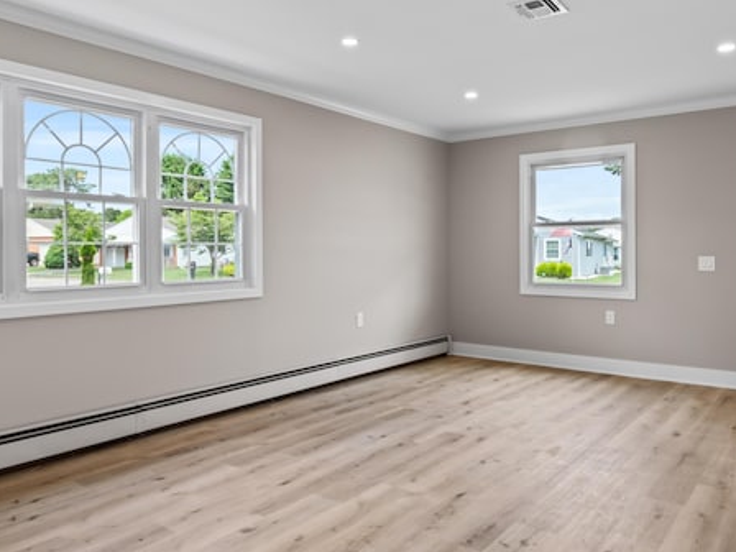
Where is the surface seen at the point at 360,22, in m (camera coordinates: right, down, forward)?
(-0.04, -1.50, 3.42)

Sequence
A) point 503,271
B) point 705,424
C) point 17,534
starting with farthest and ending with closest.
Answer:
point 503,271
point 705,424
point 17,534

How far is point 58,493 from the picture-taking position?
116 inches

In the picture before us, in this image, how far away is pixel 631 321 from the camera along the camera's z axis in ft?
18.1

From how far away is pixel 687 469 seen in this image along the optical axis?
125 inches

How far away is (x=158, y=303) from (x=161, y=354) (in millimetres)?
341

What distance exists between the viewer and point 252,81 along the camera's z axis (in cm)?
446

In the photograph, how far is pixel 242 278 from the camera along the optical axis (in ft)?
15.0

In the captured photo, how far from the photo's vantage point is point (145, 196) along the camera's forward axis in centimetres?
393

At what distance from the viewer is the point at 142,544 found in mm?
2431

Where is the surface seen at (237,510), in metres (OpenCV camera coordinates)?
(-0.59, 1.07, 2.74)

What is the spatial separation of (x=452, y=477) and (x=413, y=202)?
362cm

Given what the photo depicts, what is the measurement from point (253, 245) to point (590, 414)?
2.80 meters

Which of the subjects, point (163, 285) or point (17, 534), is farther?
point (163, 285)

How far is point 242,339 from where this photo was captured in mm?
4473

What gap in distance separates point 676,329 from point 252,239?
3846mm

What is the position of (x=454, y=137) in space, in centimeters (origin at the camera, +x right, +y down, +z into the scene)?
(98, -158, 659)

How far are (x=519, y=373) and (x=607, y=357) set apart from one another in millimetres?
871

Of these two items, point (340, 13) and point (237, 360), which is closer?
point (340, 13)

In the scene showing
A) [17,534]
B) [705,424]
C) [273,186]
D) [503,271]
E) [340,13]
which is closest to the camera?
[17,534]

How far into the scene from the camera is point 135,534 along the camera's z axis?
8.25 feet

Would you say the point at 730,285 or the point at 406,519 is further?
the point at 730,285

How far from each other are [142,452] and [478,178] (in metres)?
4.45
